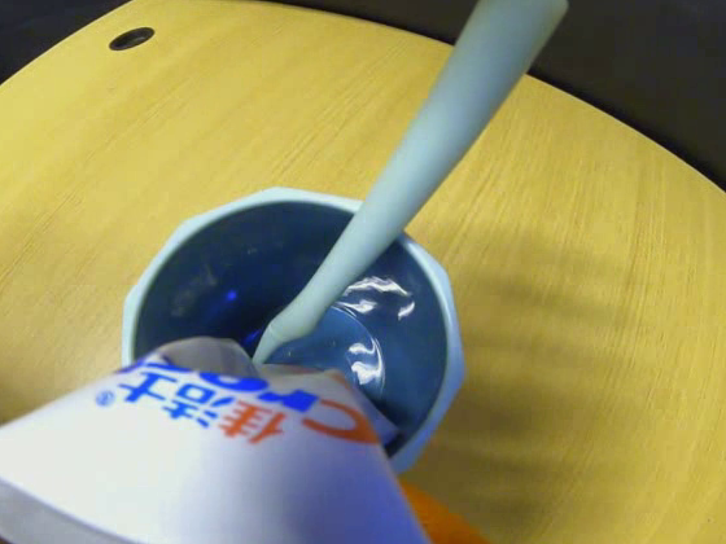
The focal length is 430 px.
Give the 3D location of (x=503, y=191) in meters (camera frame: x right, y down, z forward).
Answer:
(0.096, -0.062, 0.266)

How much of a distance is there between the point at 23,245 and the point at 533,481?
37.7 cm

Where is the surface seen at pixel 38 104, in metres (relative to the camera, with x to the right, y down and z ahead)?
(-0.326, -0.207, 0.301)

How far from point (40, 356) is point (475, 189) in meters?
0.307

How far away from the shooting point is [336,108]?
0.963 feet

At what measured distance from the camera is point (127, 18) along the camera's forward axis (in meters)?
0.378

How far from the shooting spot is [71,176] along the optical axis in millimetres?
259

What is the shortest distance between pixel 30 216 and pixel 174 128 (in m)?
0.139

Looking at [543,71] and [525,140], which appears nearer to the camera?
[525,140]

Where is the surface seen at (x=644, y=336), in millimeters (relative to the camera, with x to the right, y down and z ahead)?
(185, 43, 223)

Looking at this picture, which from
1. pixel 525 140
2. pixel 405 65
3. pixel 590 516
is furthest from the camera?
pixel 405 65

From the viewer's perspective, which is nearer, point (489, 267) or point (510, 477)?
point (510, 477)

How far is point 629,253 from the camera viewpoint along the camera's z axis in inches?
9.84

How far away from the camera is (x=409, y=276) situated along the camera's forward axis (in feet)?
0.353

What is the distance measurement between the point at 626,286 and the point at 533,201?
0.091 m

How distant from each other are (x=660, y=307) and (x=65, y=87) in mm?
570

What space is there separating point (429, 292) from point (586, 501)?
0.197 meters

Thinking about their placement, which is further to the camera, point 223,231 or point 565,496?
point 565,496

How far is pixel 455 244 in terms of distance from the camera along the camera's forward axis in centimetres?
24.6

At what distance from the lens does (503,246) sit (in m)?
0.248

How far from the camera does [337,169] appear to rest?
0.267m

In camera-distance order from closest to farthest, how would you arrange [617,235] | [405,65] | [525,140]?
[617,235] < [525,140] < [405,65]

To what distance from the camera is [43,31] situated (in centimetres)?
41.4
